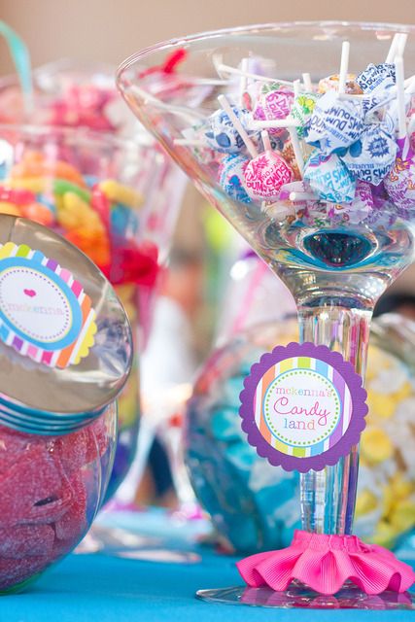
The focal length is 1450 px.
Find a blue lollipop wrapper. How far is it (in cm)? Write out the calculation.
Position in the image: (334, 123)
Edges: (315, 145), (354, 101)
Apparent span = sqrt((354 - 315)^2 + (145 - 101)^2) = 59 px
Physical span: about 2.9 cm
Distance from the camera = focal length * physical span / apparent span = 1450 * 2.9 / 59 = 71.3 cm
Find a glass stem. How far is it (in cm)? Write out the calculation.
Position in the image: (341, 476)
Edges: (329, 533), (337, 301)
Apparent span = sqrt((337 - 329)^2 + (533 - 301)^2) = 232 px
Physical span: about 12.3 cm
Distance from the camera = focal length * physical span / apparent span = 1450 * 12.3 / 232 = 76.9 cm
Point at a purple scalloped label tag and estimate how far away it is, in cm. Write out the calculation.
Position in the image: (303, 406)
Edges: (290, 343), (316, 469)
Apparent span = sqrt((316 - 290)^2 + (469 - 343)^2) = 129 px
Physical span: about 6.7 cm
Distance from the camera = focal length * physical span / apparent span = 1450 * 6.7 / 129 = 75.3 cm
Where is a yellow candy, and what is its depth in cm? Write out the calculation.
Position in the image: (79, 216)
Edges: (62, 202), (100, 232)
Apparent span = sqrt((100 - 62)^2 + (232 - 202)^2) = 48 px
Physical span: about 3.2 cm
Distance from the camera = focal length * physical span / apparent span = 1450 * 3.2 / 48 = 96.7 cm
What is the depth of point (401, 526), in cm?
95.8
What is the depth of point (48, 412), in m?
0.70
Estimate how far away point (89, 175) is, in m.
1.01
